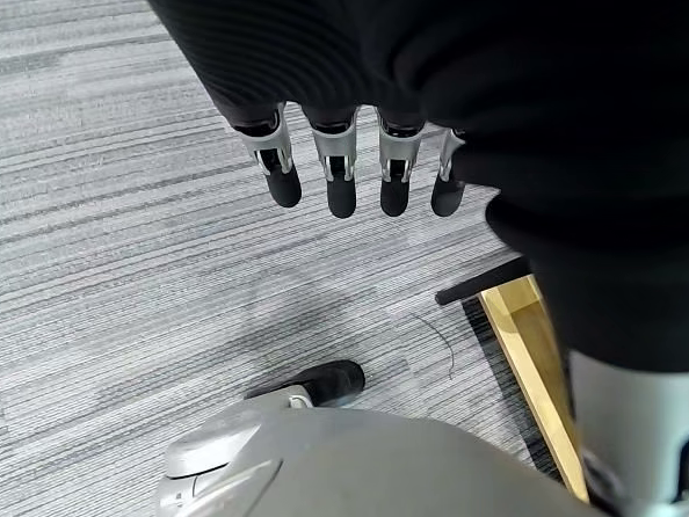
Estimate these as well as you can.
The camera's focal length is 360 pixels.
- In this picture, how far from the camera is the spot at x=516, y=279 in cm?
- Around 53.6 cm.
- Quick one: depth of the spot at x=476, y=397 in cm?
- Around 53.5 cm.
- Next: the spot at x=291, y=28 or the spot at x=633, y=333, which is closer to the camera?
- The spot at x=633, y=333.
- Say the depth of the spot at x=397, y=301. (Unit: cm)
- Around 56.0 cm.
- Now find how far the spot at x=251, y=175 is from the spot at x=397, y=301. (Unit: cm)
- Around 30.0 cm.
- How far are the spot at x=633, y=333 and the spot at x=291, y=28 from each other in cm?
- Around 8.2 cm.
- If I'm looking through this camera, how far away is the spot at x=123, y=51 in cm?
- Around 59.7 cm.
